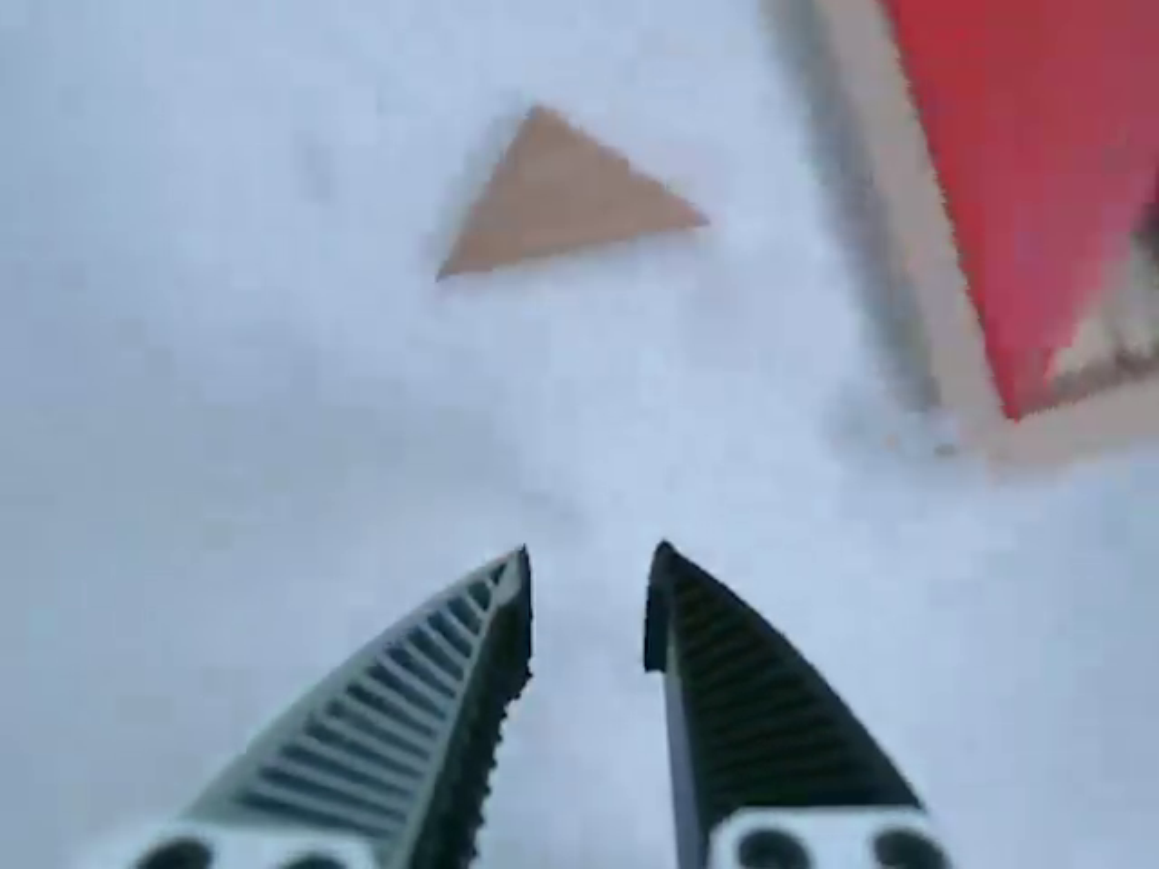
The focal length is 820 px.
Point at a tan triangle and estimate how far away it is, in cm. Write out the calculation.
Location: (560, 189)
Endpoints: (544, 107), (574, 253)
Size in the image = √((574 - 544)² + (253 - 107)²) = 149 px
Actual size ≈ 2.4 cm
Distance from the camera = focal length · actual size / size in the image = 820 · 2.4 / 149 = 13.2 cm
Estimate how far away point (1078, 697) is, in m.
0.167
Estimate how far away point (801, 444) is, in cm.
15.6
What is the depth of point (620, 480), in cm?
16.1
